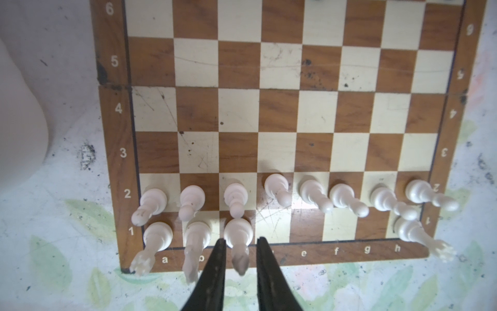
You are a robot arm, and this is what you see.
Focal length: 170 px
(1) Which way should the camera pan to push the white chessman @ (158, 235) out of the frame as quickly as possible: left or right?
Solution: right
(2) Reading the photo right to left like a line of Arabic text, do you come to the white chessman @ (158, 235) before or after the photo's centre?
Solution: after
